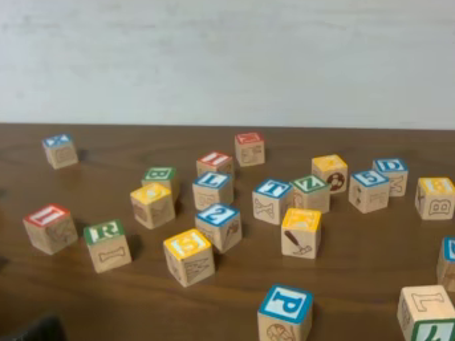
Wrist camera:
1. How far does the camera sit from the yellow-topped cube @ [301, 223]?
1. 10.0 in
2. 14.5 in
2
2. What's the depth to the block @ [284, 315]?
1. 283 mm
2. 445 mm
1
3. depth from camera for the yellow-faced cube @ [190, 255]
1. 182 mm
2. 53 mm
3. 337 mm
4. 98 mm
3
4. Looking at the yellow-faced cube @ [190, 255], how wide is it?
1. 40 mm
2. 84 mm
1
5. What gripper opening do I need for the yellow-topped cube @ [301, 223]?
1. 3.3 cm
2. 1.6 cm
1
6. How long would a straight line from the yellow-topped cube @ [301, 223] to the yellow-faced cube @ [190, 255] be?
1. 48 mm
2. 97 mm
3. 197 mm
2
